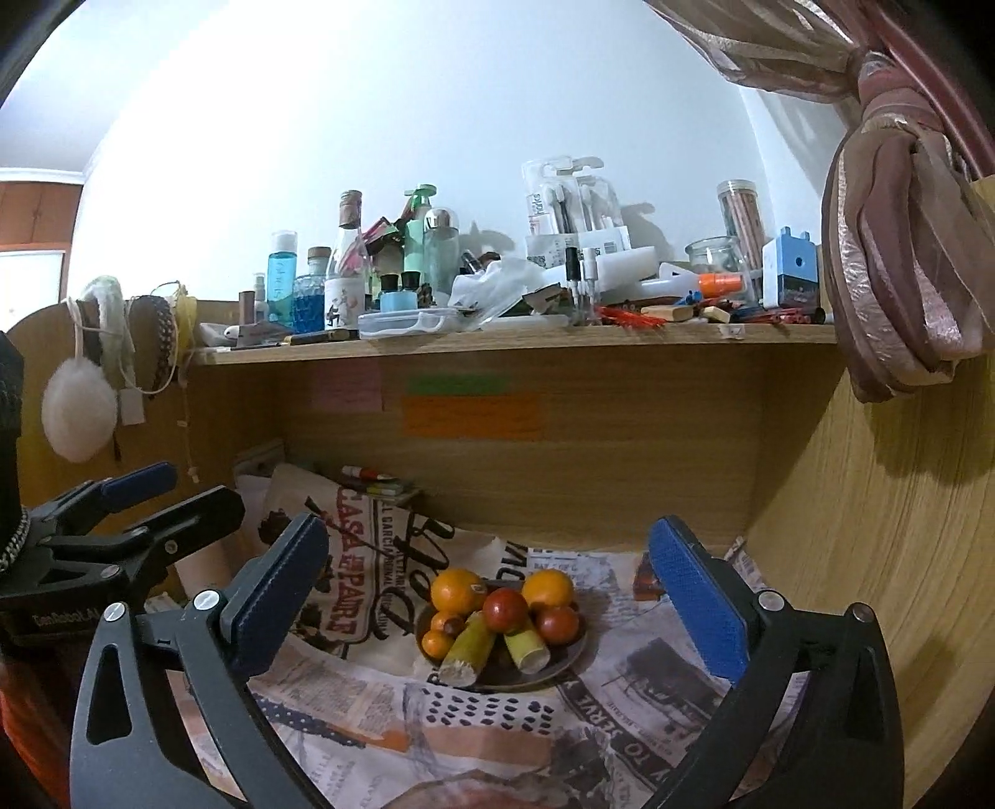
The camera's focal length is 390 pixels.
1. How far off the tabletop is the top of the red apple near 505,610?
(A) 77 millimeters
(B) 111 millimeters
A
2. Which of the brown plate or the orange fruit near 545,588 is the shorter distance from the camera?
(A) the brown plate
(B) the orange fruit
A
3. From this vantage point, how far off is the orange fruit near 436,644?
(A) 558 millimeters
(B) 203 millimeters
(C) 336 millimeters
C
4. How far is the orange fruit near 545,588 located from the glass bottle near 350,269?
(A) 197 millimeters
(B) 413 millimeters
B
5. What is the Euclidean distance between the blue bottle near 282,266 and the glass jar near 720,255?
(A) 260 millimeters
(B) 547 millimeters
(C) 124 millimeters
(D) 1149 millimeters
B
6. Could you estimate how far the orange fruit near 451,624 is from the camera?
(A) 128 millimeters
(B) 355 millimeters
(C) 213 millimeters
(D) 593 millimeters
B
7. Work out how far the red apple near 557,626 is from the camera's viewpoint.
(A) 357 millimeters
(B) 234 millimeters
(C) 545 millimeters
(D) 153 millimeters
A
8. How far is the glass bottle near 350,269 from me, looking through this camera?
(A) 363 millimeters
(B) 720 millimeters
A
